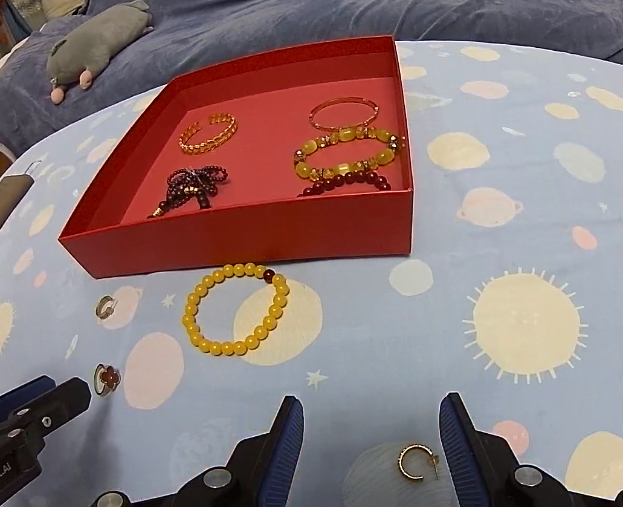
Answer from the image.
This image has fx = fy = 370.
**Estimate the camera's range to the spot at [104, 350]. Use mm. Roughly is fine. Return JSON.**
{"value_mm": 224}

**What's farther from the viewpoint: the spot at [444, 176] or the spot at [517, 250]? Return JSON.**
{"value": "spot at [444, 176]"}

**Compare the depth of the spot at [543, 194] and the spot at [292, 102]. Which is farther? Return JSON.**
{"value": "spot at [292, 102]"}

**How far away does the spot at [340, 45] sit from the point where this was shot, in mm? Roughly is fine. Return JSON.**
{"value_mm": 337}

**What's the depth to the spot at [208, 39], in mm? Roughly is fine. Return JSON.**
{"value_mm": 856}

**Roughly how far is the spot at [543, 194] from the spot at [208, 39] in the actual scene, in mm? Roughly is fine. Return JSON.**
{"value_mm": 936}

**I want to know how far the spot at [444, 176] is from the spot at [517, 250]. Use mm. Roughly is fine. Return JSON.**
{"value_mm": 77}

